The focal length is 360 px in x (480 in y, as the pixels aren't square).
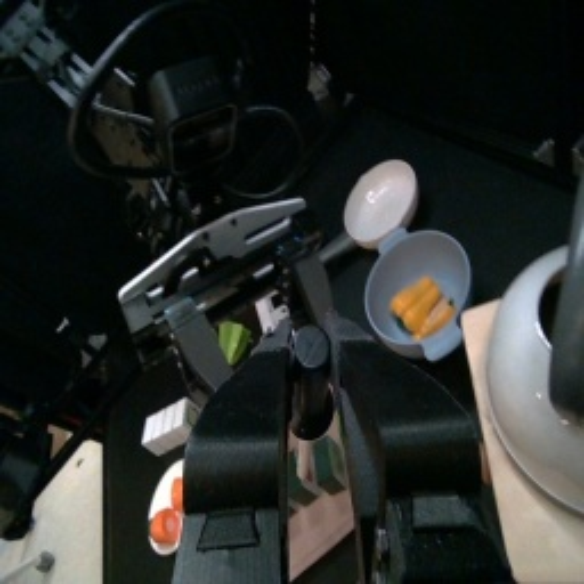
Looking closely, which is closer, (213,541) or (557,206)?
(213,541)

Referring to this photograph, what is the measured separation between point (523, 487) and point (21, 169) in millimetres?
825

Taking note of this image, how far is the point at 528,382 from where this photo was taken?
192mm

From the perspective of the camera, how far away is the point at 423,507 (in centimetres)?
7.1

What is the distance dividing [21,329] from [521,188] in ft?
2.963

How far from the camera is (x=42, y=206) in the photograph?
2.265 ft

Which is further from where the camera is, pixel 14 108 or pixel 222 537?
pixel 14 108

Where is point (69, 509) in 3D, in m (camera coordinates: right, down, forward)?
(-0.429, 0.315, 0.679)

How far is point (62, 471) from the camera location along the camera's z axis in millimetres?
763

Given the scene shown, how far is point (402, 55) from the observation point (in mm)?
570

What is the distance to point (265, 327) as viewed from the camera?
0.546 metres

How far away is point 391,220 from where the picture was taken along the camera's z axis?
0.526 meters

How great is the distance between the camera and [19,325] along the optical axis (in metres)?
0.722

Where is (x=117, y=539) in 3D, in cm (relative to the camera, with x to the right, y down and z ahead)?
(-27.9, 29.6, 56.2)

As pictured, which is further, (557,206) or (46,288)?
(46,288)

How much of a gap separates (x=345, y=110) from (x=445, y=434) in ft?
2.488

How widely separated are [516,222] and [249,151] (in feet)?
1.970

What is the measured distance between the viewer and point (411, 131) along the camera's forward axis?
63.5 cm

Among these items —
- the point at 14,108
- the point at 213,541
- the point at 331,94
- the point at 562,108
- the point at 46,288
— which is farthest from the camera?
the point at 331,94

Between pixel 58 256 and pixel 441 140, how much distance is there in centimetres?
75.1

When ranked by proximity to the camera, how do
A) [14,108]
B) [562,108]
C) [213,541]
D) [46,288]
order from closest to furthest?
[213,541], [562,108], [14,108], [46,288]

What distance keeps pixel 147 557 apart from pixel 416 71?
2.237ft

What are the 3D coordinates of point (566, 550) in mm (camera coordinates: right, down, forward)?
(149, 106, 193)
